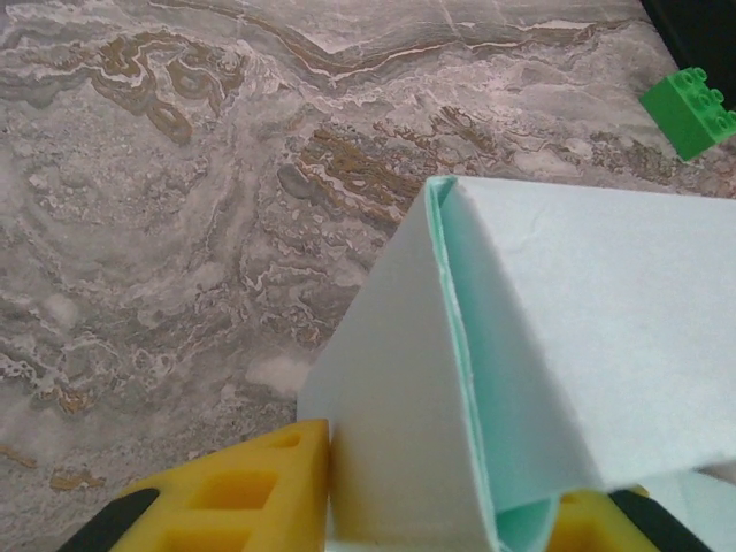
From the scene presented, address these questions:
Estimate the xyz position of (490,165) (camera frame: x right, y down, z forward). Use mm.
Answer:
(53, -51, 206)

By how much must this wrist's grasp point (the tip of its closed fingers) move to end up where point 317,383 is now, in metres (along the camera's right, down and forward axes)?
(-0.016, -0.007, 0.024)

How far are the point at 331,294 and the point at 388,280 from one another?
0.244 ft

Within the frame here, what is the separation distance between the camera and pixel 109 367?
0.124 metres

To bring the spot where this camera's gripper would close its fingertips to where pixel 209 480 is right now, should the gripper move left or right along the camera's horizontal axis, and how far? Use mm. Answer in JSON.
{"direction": "left", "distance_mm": 26}

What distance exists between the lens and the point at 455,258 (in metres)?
0.069

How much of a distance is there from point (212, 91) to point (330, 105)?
0.046 metres

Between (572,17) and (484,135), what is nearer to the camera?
(484,135)

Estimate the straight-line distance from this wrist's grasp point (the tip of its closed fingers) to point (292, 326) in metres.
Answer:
0.064

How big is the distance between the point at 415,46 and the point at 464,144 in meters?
0.057

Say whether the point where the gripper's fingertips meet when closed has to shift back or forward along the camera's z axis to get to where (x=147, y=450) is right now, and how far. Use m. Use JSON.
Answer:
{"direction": "forward", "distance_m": 0.028}

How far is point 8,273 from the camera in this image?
124 millimetres

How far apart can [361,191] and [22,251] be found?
0.110 metres

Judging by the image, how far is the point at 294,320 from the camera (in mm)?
148

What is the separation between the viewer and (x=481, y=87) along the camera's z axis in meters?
0.224

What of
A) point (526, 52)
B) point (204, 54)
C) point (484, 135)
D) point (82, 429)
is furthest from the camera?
point (526, 52)

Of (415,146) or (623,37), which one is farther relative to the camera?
(623,37)

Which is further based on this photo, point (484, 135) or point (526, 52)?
point (526, 52)

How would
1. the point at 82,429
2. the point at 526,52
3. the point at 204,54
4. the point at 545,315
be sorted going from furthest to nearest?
1. the point at 526,52
2. the point at 204,54
3. the point at 82,429
4. the point at 545,315

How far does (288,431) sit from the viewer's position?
0.272 feet

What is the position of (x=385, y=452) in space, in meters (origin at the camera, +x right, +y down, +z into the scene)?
(0.002, 0.029, 0.075)

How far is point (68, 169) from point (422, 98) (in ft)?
0.472

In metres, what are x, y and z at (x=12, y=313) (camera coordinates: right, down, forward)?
(-0.098, 0.010, 0.121)

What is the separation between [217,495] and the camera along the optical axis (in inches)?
2.79

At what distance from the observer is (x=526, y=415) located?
5.6 cm

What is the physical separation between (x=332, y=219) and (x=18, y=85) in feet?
0.358

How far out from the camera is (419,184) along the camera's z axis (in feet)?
0.614
